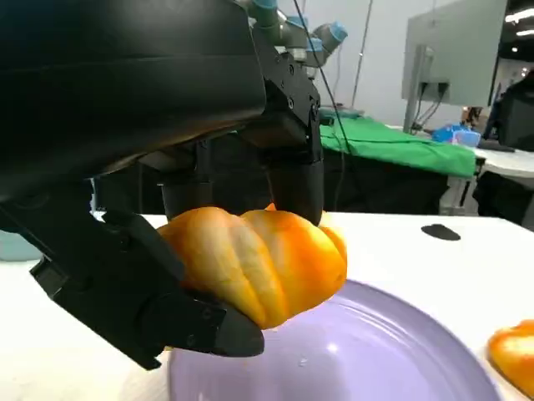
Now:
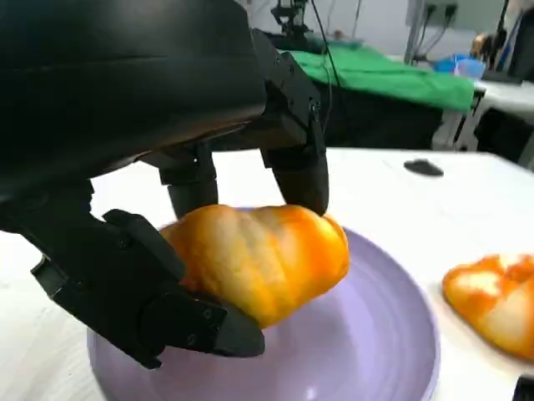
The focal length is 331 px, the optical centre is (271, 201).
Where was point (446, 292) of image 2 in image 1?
[494, 357]
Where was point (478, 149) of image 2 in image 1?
[481, 213]
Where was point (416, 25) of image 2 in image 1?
[413, 99]
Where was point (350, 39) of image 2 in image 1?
[351, 110]
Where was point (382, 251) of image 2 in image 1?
[425, 313]
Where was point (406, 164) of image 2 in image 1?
[423, 229]
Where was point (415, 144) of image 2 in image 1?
[423, 208]
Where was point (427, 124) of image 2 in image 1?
[435, 189]
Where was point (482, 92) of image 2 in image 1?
[482, 159]
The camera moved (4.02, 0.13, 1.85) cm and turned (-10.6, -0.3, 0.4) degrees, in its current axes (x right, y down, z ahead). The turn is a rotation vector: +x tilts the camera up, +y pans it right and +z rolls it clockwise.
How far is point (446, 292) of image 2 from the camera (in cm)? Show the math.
Same point in image 1: (494, 357)
Lens distortion: small
Corrected for the turn = (494, 357) rotated by (10.6, 0.3, -0.4) degrees = (483, 286)
Disparity in x = 483 - 446 = 37 px
Pixels from centre = 483 - 271 = 212 px
Depth = (focal length · move right - pixels from centre · move ahead) / disparity = (331 · 4.02 - 212 · 1.85) / 37 = (1330.62 - 392.2) / 37 = 938.42 / 37 = 25.4 cm
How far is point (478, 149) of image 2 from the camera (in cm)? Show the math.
Same point in image 1: (481, 213)
Lens distortion: small
Corrected for the turn = (481, 213) rotated by (10.6, 0.3, -0.4) degrees = (486, 150)
Disparity in x = 486 - 478 = 8 px, too small to triangulate
Depth ≈ 146.2 cm
